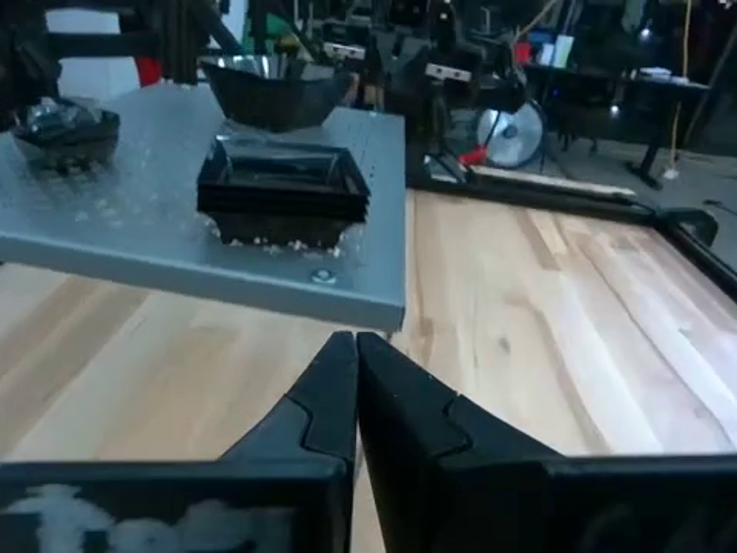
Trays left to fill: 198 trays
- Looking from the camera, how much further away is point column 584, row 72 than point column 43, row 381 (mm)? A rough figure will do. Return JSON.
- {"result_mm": 3805}
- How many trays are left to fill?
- There are 198 trays left to fill.
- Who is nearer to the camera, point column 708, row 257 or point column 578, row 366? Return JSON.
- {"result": "point column 578, row 366"}
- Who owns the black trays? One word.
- Unknown
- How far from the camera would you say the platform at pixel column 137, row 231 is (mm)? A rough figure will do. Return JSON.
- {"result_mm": 190}
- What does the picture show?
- A black gripper points over a wooden table toward a raised grey surface holding black containers and scattered small pale bits, with a cluttered room behind.
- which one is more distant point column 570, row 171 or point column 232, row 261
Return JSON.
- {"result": "point column 570, row 171"}
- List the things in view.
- Gripper, black trays, dark bowl, grey platform, wooden table
